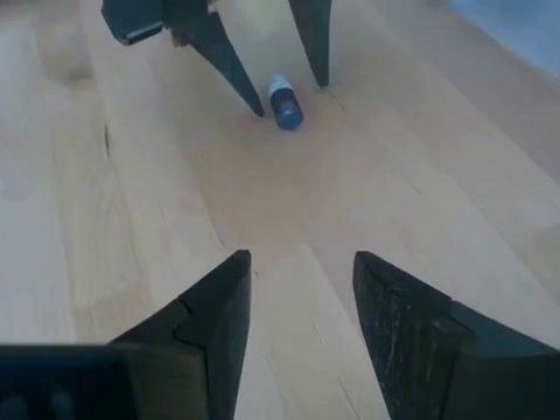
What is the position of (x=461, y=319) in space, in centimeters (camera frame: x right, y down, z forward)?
(3.2, 1.9, 6.7)

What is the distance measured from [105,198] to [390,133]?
0.643 ft

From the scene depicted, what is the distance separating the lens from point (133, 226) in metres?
0.24

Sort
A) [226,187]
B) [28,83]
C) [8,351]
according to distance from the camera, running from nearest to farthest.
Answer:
[8,351] < [226,187] < [28,83]

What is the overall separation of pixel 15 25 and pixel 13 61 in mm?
64

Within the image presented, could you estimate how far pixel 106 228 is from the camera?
24.1 cm

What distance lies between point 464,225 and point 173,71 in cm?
24.8

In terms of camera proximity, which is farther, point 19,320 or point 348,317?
point 19,320

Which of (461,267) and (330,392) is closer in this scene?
(330,392)

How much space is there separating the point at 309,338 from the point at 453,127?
161 millimetres

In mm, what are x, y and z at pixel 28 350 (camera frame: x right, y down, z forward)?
(-23, 13, 34)

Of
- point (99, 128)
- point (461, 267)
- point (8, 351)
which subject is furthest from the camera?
point (99, 128)

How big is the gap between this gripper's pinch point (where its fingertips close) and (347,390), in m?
0.10

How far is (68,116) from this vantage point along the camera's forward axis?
0.980 ft

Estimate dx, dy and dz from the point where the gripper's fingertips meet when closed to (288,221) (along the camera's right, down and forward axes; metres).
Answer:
(-0.003, -0.012, 0.116)

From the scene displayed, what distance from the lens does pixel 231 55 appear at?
0.784ft

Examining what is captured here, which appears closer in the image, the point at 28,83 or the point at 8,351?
the point at 8,351

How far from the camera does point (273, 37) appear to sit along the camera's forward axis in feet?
1.02

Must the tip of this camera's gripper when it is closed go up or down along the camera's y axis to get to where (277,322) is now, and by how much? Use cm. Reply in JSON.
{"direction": "down", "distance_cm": 4.1}

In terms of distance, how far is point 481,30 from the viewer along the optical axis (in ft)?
0.92

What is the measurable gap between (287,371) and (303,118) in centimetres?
16.4

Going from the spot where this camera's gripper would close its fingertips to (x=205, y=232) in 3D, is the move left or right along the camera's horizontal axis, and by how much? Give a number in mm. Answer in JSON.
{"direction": "left", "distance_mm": 53}

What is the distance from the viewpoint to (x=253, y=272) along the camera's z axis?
8.36 inches

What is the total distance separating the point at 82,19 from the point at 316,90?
0.27m

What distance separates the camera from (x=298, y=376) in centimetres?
18.3

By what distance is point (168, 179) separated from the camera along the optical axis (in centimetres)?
25.3

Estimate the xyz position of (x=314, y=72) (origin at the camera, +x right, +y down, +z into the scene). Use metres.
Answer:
(0.024, -0.097, 0.266)
